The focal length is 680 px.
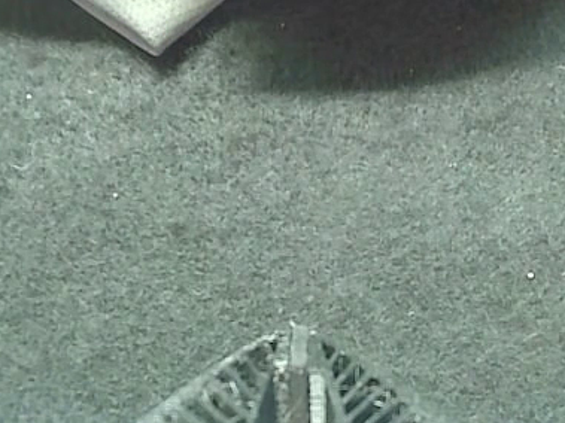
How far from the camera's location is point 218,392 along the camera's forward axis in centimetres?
11.1

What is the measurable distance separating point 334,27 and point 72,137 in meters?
0.064

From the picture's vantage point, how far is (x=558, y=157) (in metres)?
0.151

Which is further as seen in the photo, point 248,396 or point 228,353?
point 228,353

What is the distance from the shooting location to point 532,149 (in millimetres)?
152

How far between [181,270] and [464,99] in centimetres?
7.5

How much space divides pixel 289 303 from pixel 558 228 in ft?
0.204

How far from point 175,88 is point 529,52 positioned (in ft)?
0.269

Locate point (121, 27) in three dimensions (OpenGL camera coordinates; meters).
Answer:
(-0.035, 0.040, -0.154)

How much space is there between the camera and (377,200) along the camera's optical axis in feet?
0.494

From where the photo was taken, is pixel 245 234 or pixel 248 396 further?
pixel 245 234

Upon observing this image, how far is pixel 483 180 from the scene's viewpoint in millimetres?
151

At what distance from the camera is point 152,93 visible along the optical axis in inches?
6.16

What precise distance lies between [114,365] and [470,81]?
0.101 meters

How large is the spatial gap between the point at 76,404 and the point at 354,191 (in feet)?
0.245

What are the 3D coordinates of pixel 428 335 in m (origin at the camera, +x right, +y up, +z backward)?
(0.032, -0.027, -0.145)

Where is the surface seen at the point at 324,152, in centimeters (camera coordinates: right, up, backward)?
(0.9, 1.3, -15.3)

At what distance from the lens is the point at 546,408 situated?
14.1cm

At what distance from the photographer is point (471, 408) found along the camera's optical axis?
14.2cm

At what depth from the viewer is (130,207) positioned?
0.151m
